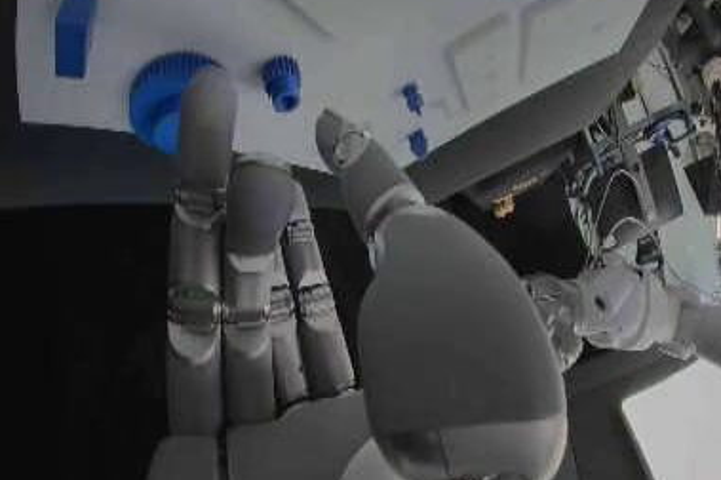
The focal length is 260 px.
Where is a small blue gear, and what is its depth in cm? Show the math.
Pixel: (280, 79)
Opposite edges: (281, 56), (281, 111)
Size in pixels = 111 - 56 = 55 px
Physical size ≈ 2.6 cm
Depth = focal length × physical size / size in pixels = 260 × 2.6 / 55 = 12.3 cm
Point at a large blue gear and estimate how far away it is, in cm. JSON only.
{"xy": [156, 94], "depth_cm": 9.6}
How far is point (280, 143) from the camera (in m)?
0.203
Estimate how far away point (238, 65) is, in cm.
11.8
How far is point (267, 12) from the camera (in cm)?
9.7
